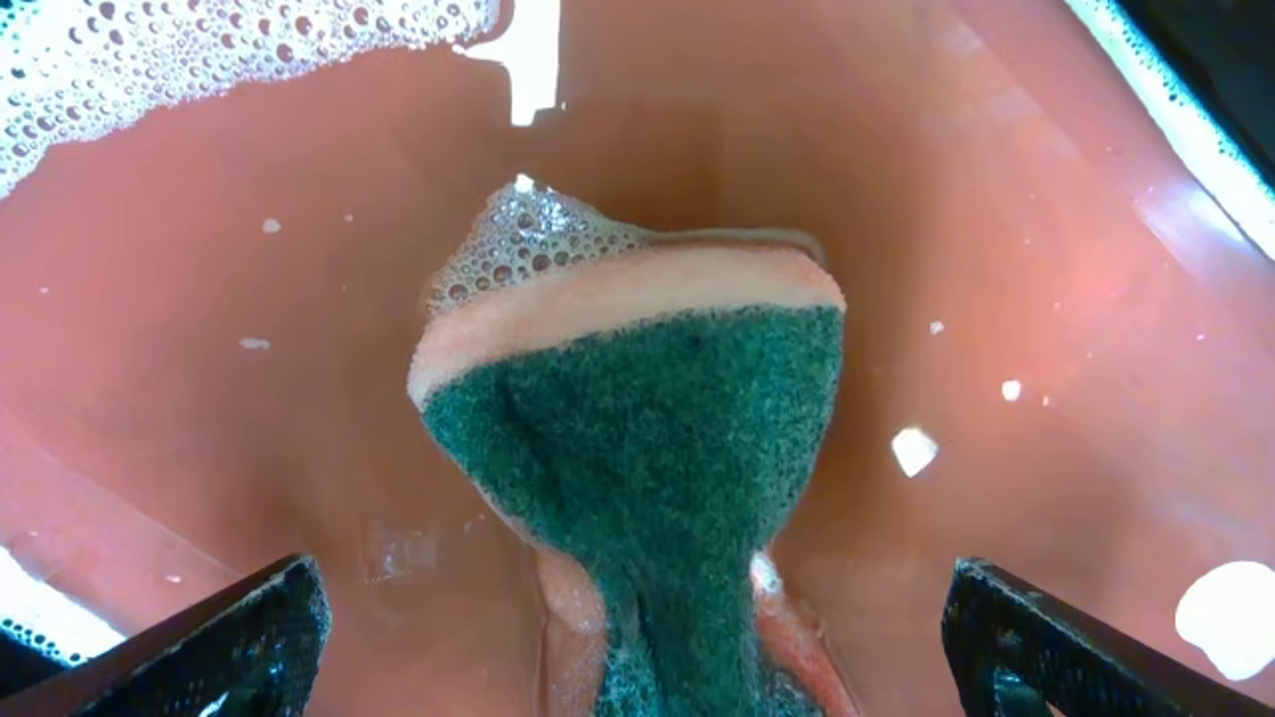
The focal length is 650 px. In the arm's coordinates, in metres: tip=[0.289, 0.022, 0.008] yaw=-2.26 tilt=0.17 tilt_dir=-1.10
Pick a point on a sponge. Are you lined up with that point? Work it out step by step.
Sponge: pixel (640, 449)
Where the gripper would land: (630, 593)
Gap right in the picture ≈ 0.001 m
Gap up in the picture ≈ 0.028 m
Picture right, in the arm's axes = (cos(yaw), sin(yaw)) = (cos(-2.26), sin(-2.26)) = (-0.636, -0.772)
Picture up, in the arm's axes = (-sin(yaw), cos(yaw)) = (0.772, -0.636)
Move = gap right × picture right + gap up × picture up = 0.001 × (-0.636, -0.772) + 0.028 × (0.772, -0.636) = (0.021, -0.019) m
Target = tip + move = (0.289, 0.022) + (0.021, -0.019) = (0.310, 0.003) m
Length of the move = √(0.021² + (-0.019)²) = 0.028 m
Lined up (within 0.02 m)? 0.028 ≥ 0.02, so no
